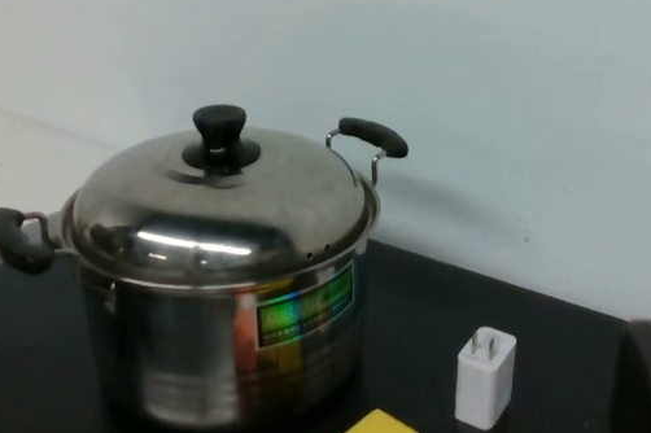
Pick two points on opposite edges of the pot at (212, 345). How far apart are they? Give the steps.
Real size: about 22.8 cm
Edges: (170, 134), (305, 409)
Size in pixels = sqrt((305 - 170)^2 + (409 - 134)^2) = 306 px
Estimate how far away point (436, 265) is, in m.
0.77
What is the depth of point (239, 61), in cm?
85.7
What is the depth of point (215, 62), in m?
0.87
